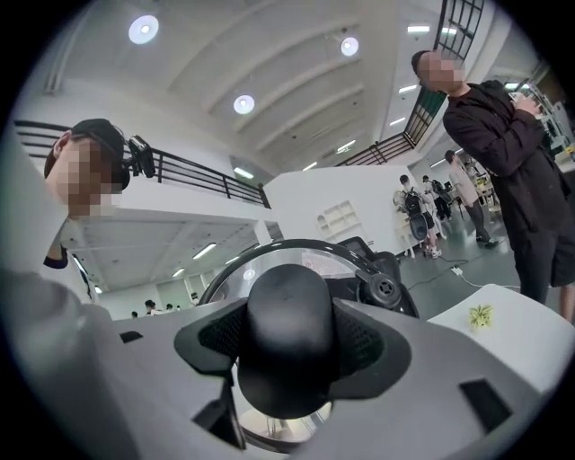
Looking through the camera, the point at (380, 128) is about 588.0 centimetres away.
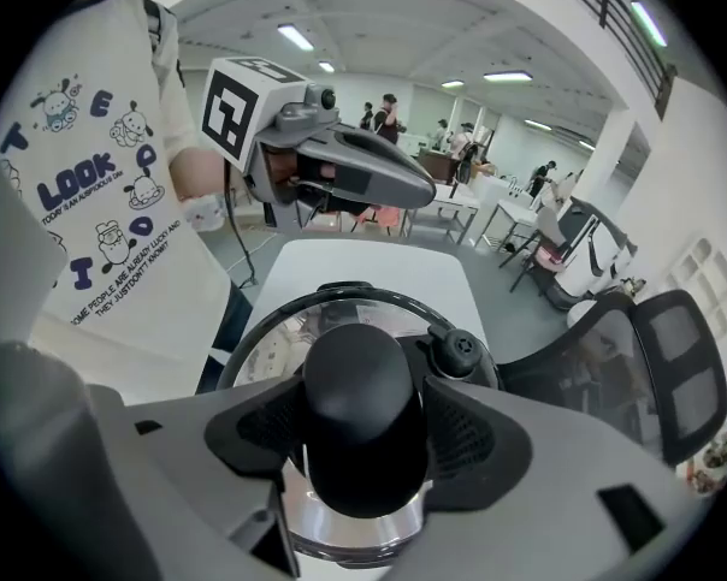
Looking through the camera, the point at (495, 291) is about 171.5 centimetres away.
